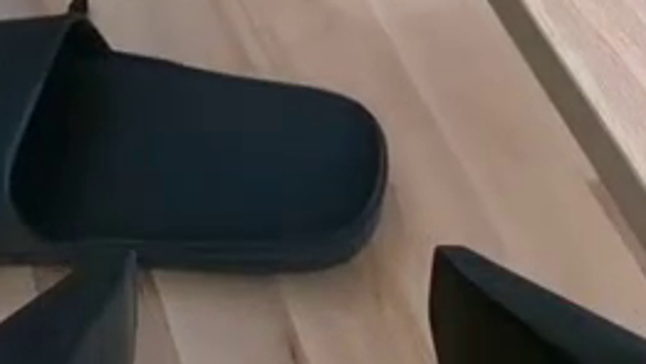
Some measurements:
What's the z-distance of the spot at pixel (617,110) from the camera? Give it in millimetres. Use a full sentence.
The spot at pixel (617,110) has a depth from the camera of 182 millimetres.
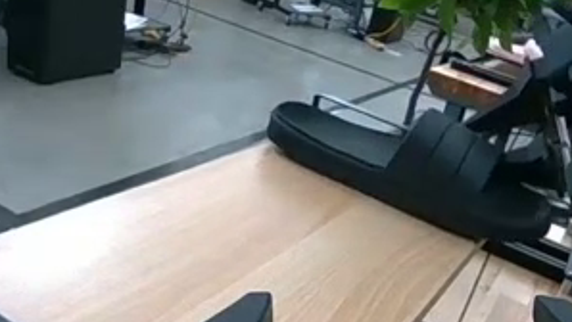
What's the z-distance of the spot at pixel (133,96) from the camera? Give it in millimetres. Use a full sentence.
The spot at pixel (133,96) has a depth from the camera of 3649 millimetres.
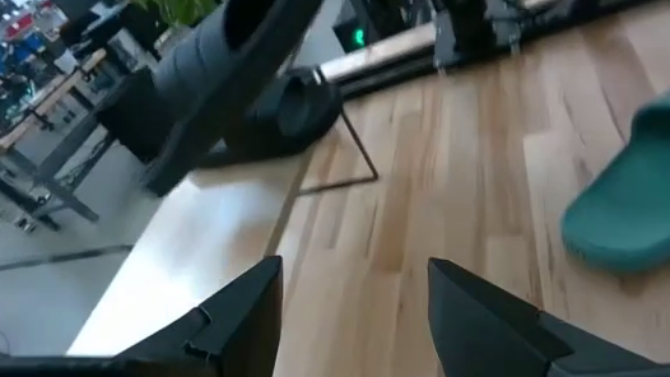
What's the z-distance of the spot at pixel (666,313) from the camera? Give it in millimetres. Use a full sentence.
The spot at pixel (666,313) has a depth from the camera of 308 millimetres.
